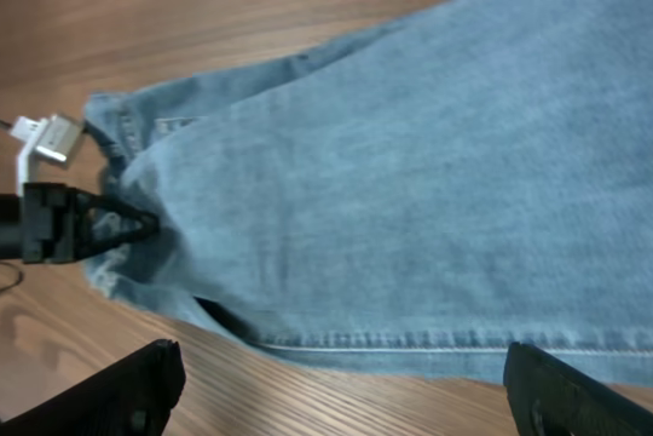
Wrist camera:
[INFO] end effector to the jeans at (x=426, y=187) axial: 16.1cm
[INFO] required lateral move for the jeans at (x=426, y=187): right
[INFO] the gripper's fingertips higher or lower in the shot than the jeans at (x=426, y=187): lower
